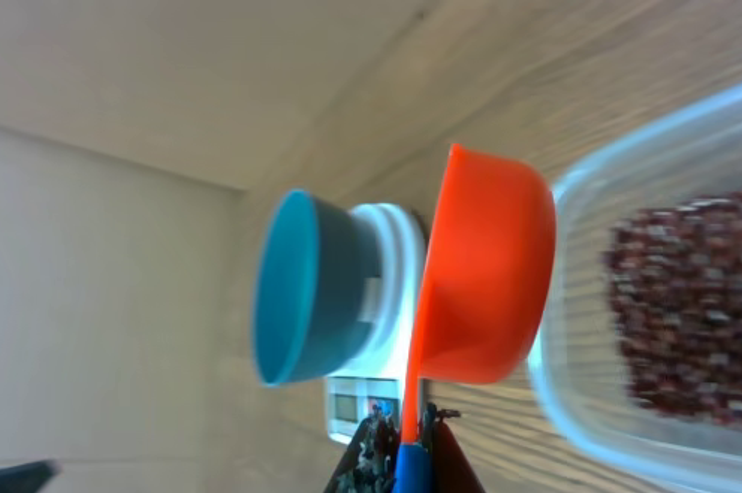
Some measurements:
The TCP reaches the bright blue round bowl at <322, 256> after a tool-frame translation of 2.8 in left, 2.6 in down and 9.8 in forward.
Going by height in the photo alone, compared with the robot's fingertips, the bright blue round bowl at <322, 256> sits higher.
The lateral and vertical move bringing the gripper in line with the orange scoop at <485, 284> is 0.6 in right and 0.8 in up.
